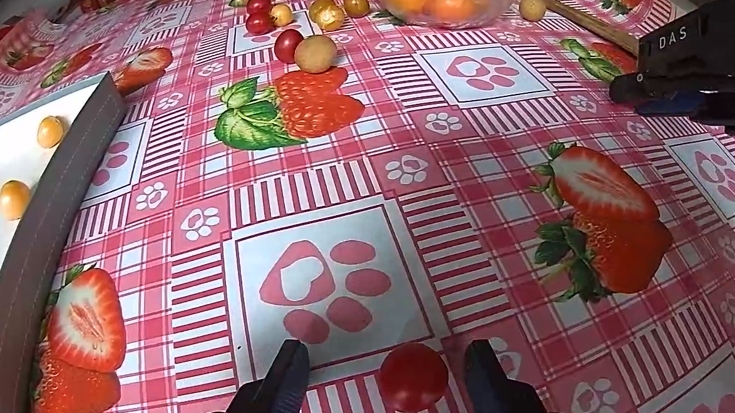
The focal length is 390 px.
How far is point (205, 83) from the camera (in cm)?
23.1
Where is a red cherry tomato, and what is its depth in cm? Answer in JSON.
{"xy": [412, 378], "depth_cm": 10.8}
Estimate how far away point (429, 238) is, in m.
0.154
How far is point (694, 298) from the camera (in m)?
0.134
